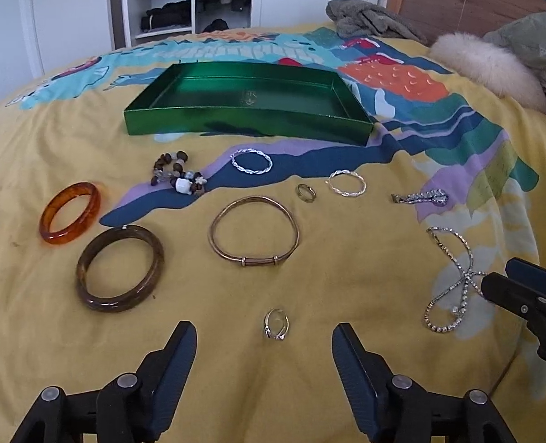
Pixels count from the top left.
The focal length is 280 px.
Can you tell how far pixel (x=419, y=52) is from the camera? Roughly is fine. It's 59 centimeters away.
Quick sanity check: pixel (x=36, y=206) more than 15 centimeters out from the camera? Yes.
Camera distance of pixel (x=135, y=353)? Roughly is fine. Estimated at 14 centimeters.
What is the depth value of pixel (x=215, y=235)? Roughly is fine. The camera is 21 centimeters from pixel (x=215, y=235).
